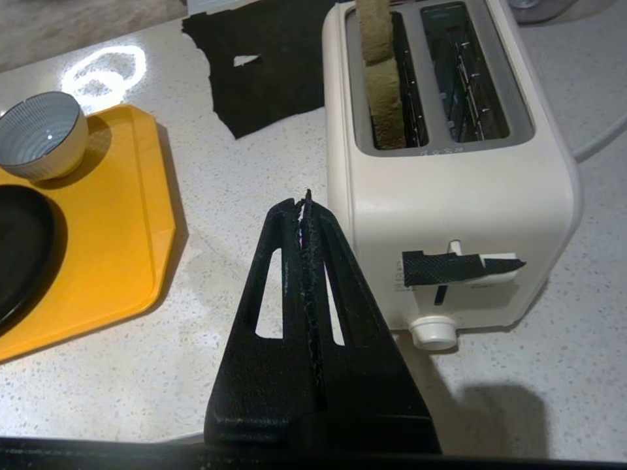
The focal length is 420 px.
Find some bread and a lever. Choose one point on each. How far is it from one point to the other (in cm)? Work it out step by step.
Bread: pixel (380, 84), depth ~ 23.6 cm
Lever: pixel (458, 267), depth ~ 21.3 cm
Gap in the image plane ~ 10.7 cm
Depth gap = 23.6 - 21.3 = 2.3 cm
Total distance = sqrt(gap in the image plane**2 + depth gap**2) = sqrt(10.7**2 + 2.3**2) = 10.9 cm
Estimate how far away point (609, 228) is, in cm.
35.6
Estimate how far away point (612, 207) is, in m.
0.365
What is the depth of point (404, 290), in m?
0.264
